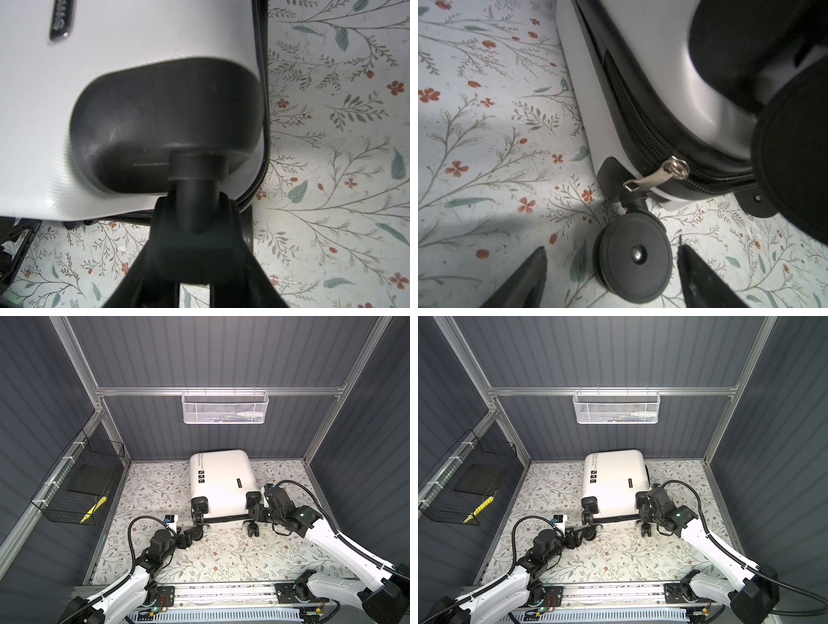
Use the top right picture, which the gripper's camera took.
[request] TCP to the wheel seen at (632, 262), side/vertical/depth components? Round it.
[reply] For the tool tip to get to the wheel seen at (632, 262), move it 2 cm right, 3 cm down and 2 cm forward.
